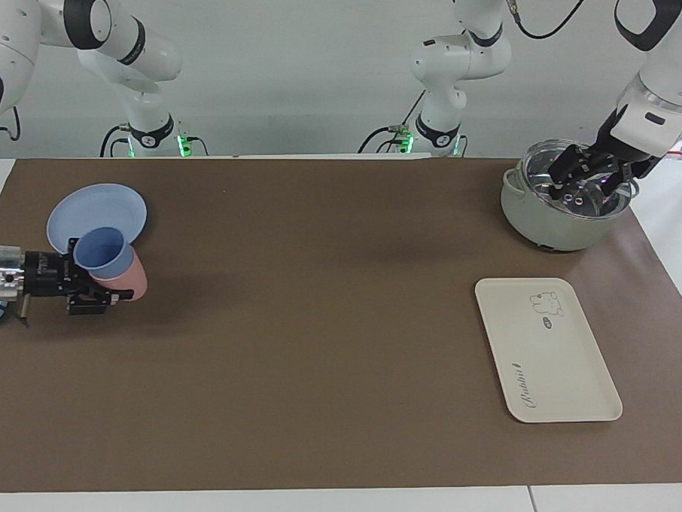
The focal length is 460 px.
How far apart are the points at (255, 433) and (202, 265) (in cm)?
38.9
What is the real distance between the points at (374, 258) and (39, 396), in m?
0.736
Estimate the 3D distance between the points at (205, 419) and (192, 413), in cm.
2.9
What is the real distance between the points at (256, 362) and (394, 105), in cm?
133.7
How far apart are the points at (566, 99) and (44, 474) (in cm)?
213.6
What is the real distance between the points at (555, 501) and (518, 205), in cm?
59.7
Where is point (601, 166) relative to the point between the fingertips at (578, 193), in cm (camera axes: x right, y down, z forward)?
-1.6, -2.9, -8.1
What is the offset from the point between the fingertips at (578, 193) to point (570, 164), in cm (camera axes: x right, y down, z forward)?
-6.4, -3.0, -8.8
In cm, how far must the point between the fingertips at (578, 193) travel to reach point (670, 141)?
20.8
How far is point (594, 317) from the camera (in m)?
0.984
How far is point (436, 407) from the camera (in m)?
0.869
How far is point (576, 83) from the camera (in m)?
1.833
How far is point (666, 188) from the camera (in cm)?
121.8
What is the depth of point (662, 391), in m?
0.901
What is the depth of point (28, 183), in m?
1.179
